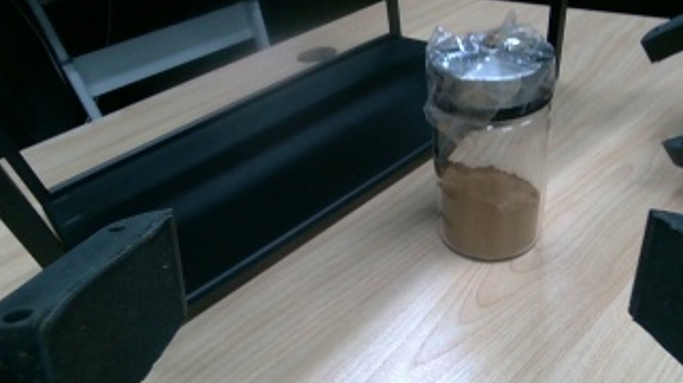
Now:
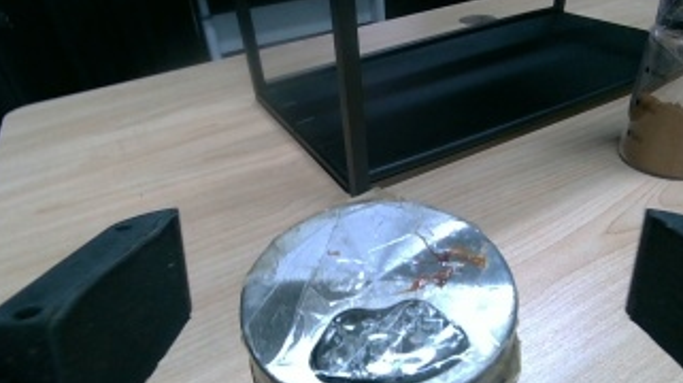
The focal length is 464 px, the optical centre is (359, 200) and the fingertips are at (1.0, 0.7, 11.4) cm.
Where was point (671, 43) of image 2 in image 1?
[446, 127]
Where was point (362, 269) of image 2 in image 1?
out of view
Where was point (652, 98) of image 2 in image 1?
[454, 171]
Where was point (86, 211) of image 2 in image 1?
out of view
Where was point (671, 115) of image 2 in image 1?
[473, 198]
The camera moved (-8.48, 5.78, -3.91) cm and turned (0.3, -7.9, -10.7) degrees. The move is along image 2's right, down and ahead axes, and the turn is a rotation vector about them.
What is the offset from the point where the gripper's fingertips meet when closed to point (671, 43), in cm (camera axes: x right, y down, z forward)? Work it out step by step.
Same point in image 1: (446, 127)
Lens distortion: small
Without the rotation = (446, 127) rotated by (-0.3, 7.9, 10.7) degrees = (526, 151)
Shift in x = 526 - 671 = -145 px
Pixels from centre = 526 - 359 = 167 px
Depth = (focal length · move right - pixels from centre · move ahead) / shift = (464 · (-8.48) - 167 · (-3.91)) / (-145) = (-3934.72 - (-652.97)) / (-145) = -3281.75 / (-145) = 22.6 cm
Right of the camera ≈ 15.4 cm
Down from the camera ≈ -7.8 cm
From the fingertips = (right, down, depth) - fingertips = (15.4, -7.8, 22.6) - (1.0, 0.7, 11.4) = (14.4, -8.5, 11.2) cm
Between the fingers? no
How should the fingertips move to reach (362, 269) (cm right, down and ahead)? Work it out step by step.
Same point in image 1: out of view, so can't triangulate
Depth ≈ 9.2 cm
Right of the camera = (x - centre x) · depth / focal length = (362 - 359) · 9.2 / 464 = 0.1 cm
Down from the camera = (y - centre y) · depth / focal length = (269 - 200) · 9.2 / 464 = 1.4 cm
From the fingertips = (right, down, depth) - fingertips = (0.1, 1.4, 9.2) - (1.0, 0.7, 11.4) = (-0.9, 0.7, -2.2) cm
Between the fingers? yes
